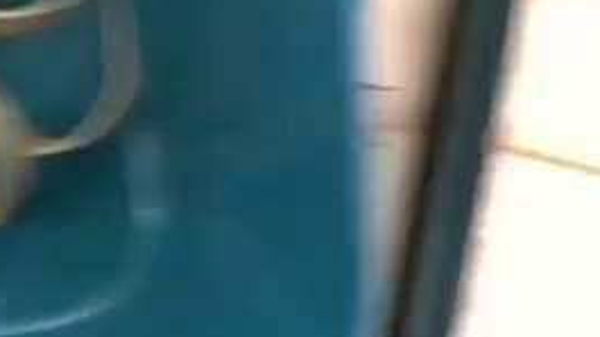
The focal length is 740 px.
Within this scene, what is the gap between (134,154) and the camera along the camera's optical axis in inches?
8.61

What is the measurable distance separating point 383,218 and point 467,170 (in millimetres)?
35

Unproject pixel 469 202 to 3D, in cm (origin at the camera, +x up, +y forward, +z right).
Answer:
(-1.2, 25.7, 6.0)

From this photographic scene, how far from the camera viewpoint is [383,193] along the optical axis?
9.82 inches

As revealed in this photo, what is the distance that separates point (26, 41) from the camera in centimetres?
20.4

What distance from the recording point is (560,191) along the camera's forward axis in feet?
0.890

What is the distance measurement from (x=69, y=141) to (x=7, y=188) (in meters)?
0.021

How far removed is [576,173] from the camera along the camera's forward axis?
27.4 cm

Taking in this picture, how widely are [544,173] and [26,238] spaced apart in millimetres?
178

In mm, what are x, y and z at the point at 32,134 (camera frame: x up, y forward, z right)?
(9, 204, -71)

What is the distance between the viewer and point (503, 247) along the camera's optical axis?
262 mm

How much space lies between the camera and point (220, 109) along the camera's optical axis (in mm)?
210

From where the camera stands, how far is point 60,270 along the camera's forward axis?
215 mm

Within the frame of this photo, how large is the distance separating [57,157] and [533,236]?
0.166 metres

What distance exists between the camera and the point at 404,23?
0.828 feet

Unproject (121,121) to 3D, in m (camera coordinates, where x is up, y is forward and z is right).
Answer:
(0.013, 0.216, -0.051)

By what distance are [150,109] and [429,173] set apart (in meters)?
0.097
